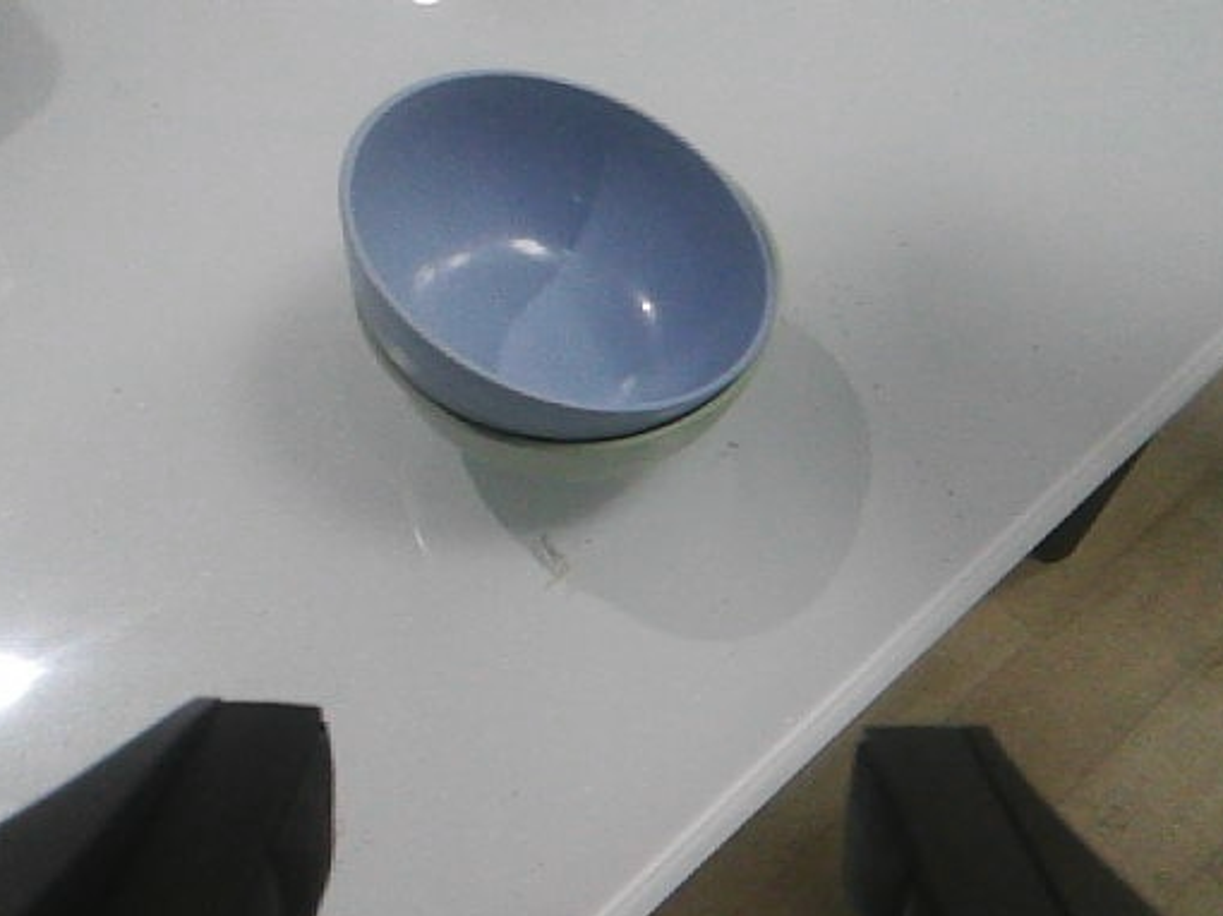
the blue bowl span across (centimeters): 13
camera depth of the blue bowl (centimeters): 42
